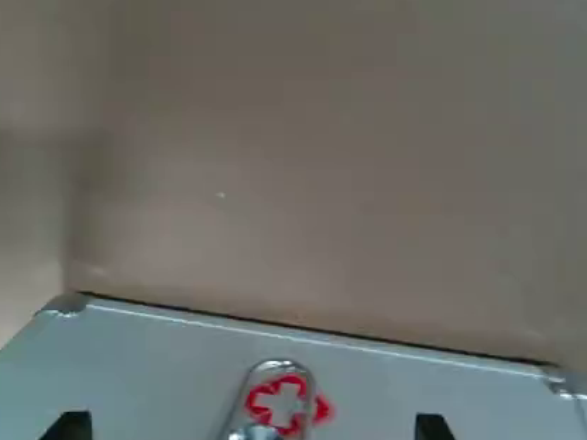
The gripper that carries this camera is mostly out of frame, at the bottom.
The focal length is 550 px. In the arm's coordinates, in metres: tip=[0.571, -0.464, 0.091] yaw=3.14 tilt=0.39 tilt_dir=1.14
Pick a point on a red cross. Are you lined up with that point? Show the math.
Red cross: pixel (282, 406)
Going straight down, the gripper lands at: (306, 261)
Error right in the picture ≈ 0.001 m
Error up in the picture ≈ -0.024 m
Picture right, in the arm's axes = (cos(yaw), sin(yaw)) = (cos(3.14), sin(3.14)) = (-1.000, 0.002)
Picture up, in the arm's axes = (-sin(yaw), cos(yaw)) = (-0.002, -1.000)
Move = error right * picture right + error up * picture up = 0.001 * (-1.000, 0.002) + (-0.024) * (-0.002, -1.000) = (-0.001, 0.024) m
Target = tip + move = (0.571, -0.464) + (-0.001, 0.024) = (0.570, -0.440) m
Distance to move = sqrt((-0.001)^2 + 0.024^2) = 0.024 m
Lined up (within 0.02 m)? 0.024 >= 0.02, so no
